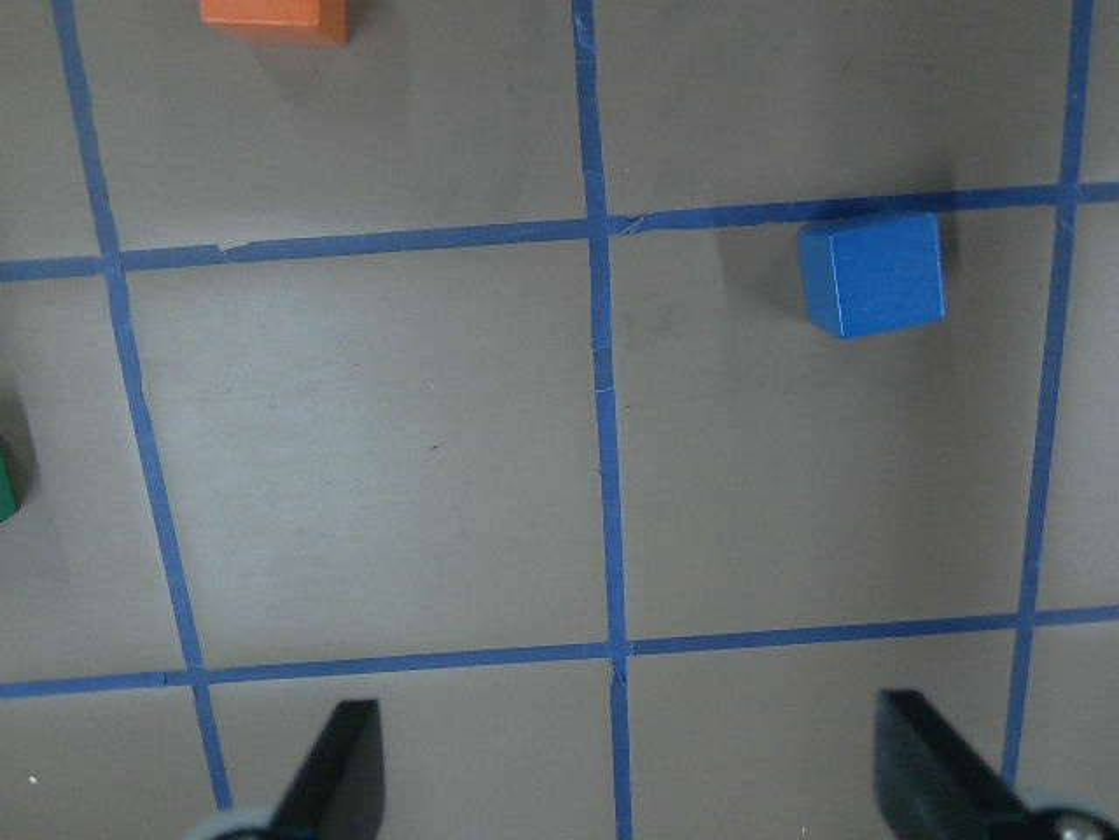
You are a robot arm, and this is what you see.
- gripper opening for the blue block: 6 centimeters
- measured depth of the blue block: 37 centimeters
